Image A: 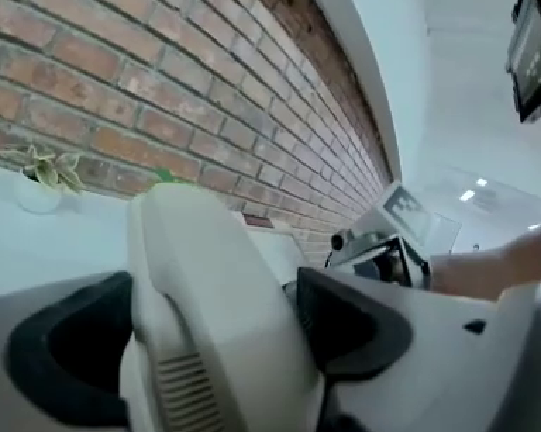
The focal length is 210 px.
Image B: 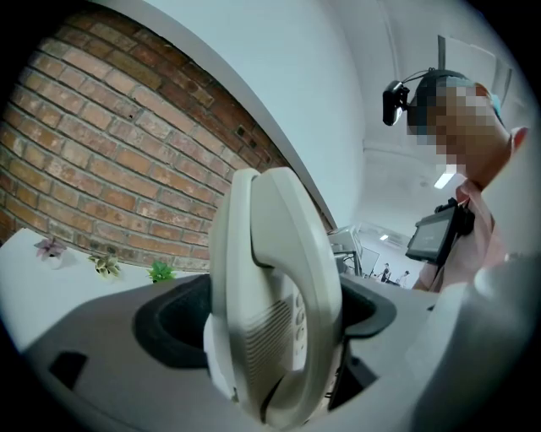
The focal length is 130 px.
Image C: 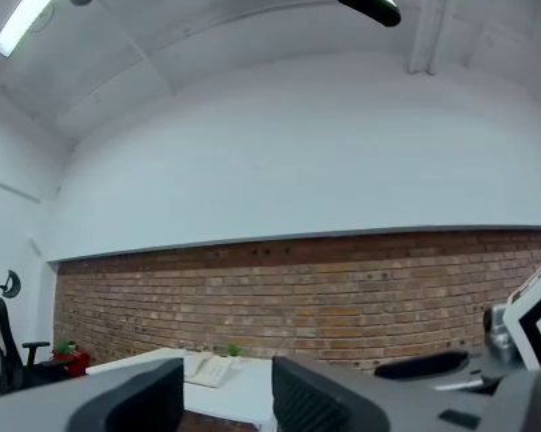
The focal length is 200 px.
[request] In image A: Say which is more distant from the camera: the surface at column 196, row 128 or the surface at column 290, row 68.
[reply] The surface at column 290, row 68
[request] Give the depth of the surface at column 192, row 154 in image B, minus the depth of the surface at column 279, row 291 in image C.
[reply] -706 millimetres
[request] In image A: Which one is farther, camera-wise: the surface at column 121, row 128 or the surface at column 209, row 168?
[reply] The surface at column 209, row 168
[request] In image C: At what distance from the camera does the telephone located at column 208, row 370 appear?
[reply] About 609 millimetres
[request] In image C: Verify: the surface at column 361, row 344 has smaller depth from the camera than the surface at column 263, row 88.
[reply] Yep
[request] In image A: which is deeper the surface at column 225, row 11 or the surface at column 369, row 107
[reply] The surface at column 369, row 107
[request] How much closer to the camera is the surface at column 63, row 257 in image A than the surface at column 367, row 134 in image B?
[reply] 1307 millimetres
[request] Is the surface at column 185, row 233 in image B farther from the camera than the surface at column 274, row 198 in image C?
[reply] Nope
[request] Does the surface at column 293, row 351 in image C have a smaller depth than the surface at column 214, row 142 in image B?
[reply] Nope
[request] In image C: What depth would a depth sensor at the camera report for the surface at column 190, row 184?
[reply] About 1280 millimetres
